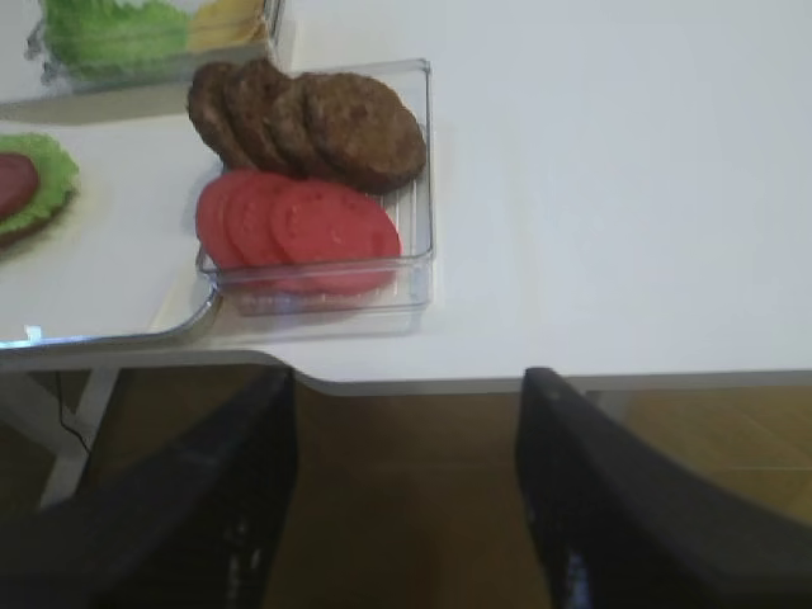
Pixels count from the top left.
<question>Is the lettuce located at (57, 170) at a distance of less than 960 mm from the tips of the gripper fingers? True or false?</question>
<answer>true</answer>
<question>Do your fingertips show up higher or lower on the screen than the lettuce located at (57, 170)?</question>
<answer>lower</answer>
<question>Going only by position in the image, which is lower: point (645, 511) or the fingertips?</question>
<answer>point (645, 511)</answer>
